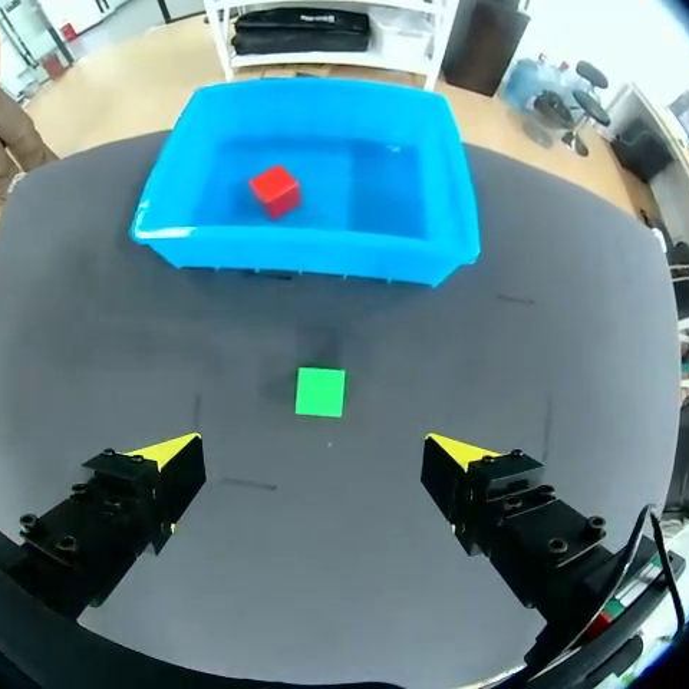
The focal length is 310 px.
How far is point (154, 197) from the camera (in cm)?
17.3
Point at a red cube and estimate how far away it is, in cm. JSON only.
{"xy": [276, 190], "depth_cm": 21.1}
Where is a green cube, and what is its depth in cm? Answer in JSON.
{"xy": [319, 392], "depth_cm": 19.0}
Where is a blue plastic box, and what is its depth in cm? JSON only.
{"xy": [312, 251], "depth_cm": 18.6}
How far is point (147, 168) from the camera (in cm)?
26.0
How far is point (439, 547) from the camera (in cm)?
19.3
